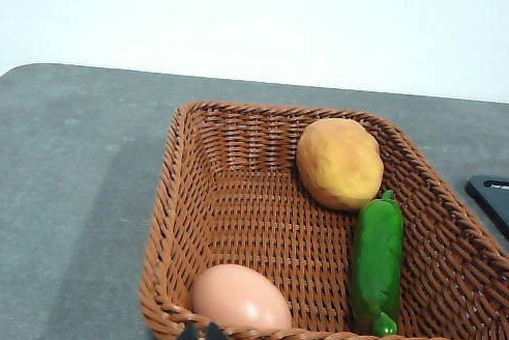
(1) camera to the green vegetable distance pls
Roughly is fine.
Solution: The camera is 11 inches from the green vegetable.
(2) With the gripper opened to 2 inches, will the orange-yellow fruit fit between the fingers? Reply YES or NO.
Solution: NO
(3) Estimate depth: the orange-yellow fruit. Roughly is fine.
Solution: It's about 14 inches away.
